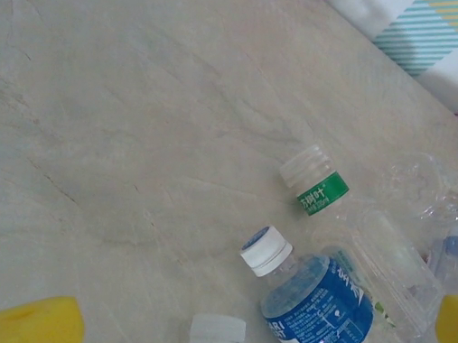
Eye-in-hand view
How far is it, along the gripper's heading, from the fingertips to the blue-labelled bottle at (320, 310)? (Unit: centimetres) Roughly is fine.
9 cm
What's the left-right separation from the fingertips to the blue-labelled bottle at (320, 310)? (Unit: centimetres) Roughly is fine.
right by 4 cm
